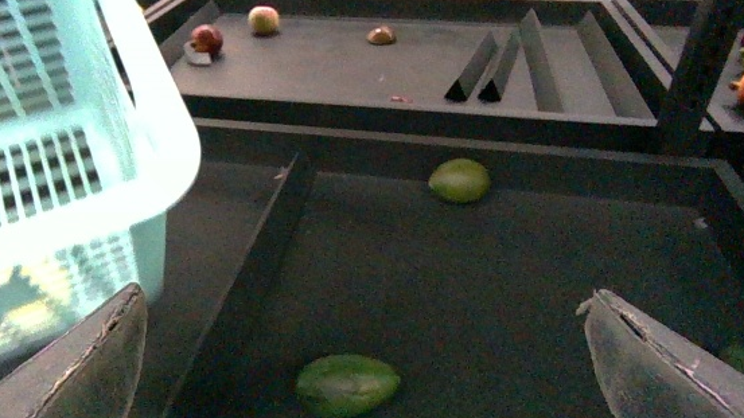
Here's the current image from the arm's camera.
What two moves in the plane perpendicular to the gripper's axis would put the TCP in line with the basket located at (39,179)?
Left 24.3 cm and down 14.6 cm
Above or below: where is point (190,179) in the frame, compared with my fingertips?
Above
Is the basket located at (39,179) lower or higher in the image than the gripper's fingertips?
Higher
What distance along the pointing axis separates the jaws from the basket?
30.8 cm
